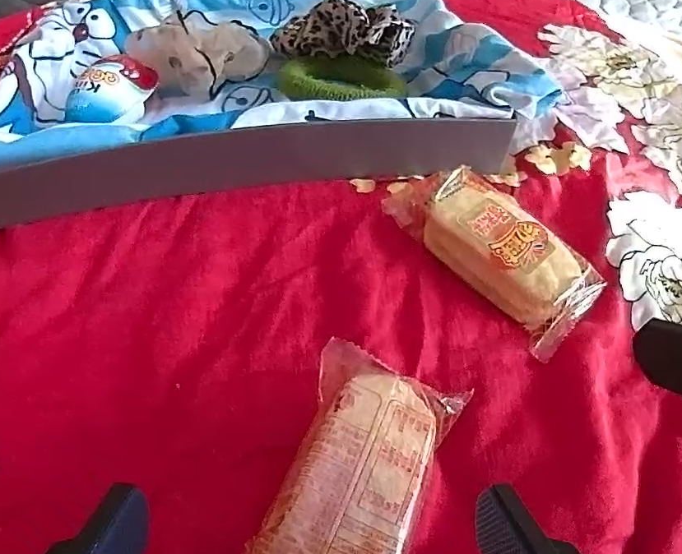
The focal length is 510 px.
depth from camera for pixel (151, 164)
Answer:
23.8 cm.
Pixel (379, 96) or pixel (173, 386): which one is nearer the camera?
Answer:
Pixel (173, 386).
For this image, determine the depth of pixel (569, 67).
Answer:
37.7 cm.
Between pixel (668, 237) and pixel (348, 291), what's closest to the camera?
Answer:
Pixel (348, 291).
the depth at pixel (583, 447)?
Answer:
16.5 cm.
